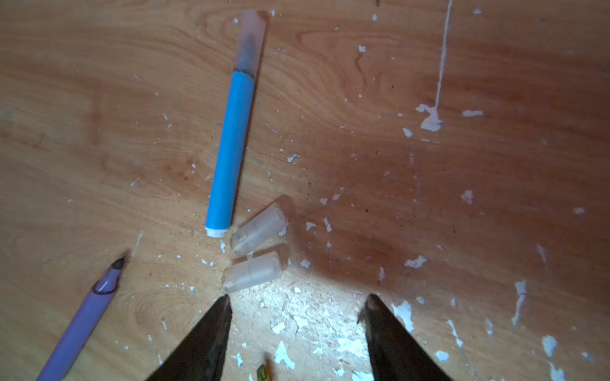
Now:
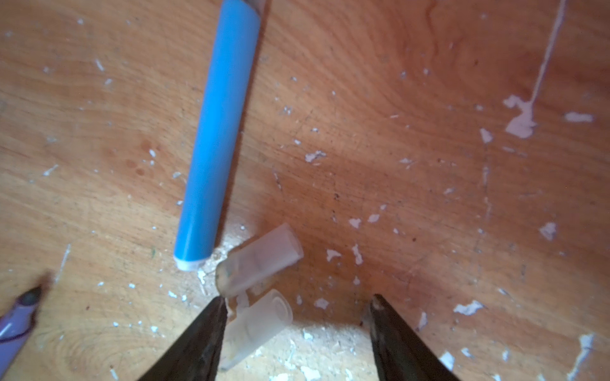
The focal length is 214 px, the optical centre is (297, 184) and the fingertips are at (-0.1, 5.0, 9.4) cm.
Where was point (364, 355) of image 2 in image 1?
[341, 306]
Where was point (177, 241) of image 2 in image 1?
[207, 220]
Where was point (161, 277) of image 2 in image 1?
[197, 249]
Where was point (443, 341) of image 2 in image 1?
[400, 291]
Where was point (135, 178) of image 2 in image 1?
[183, 182]
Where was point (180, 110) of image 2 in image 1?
[210, 137]
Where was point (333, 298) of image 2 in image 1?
[313, 259]
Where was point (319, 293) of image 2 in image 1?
[303, 255]
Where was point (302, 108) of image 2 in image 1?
[283, 128]
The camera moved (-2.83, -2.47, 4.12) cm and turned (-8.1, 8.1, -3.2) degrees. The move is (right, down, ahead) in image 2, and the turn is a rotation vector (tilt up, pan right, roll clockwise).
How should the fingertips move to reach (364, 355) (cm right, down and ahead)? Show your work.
Same point in image 1: (341, 306)
Lens distortion: small
Corrected for the turn = (341, 306) rotated by (8.1, -8.1, 3.2) degrees = (303, 268)
Shift in y = 268 - 355 = -87 px
Pixels from centre = 268 - 184 = 84 px
Depth = (focal length * move down - pixels from centre * move ahead) / shift = (214 * (-2.47) - 84 * 4.12) / (-87) = (-528.58 - 346.08) / (-87) = -874.66 / (-87) = 10.1 cm
Right of the camera: about 3.1 cm
Down from the camera: about 7.6 cm
Offset = (right, down, depth) - fingertips = (3.1, 7.6, 10.1) - (-0.1, 5.0, 9.4) = (3.2, 2.6, 0.7) cm
Would closing now pinch that exact spot? no
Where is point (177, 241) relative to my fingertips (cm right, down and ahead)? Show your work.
Same point in image 1: (207, 220)
Lens distortion: small
Corrected for the turn = (207, 220) rotated by (8.1, -8.1, 3.2) degrees = (169, 185)
Shift in y = 185 - 241 = -56 px
Pixels from centre = 185 - 184 = 1 px
Depth = (focal length * move down - pixels from centre * move ahead) / shift = (214 * (-2.47) - 1 * 4.12) / (-56) = (-528.58 - 4.12) / (-56) = -532.7 / (-56) = 9.5 cm
Right of the camera = (x - centre x) * depth / focal length = (177 - 297) * 9.5 / 214 = -5.3 cm
Down from the camera = (y - centre y) * depth / focal length = (241 - 184) * 9.5 / 214 = 2.5 cm
Offset = (right, down, depth) - fingertips = (-5.3, 2.5, 9.5) - (-0.1, 5.0, 9.4) = (-5.2, -2.5, 0.1) cm
Would closing now pinch that exact spot? no
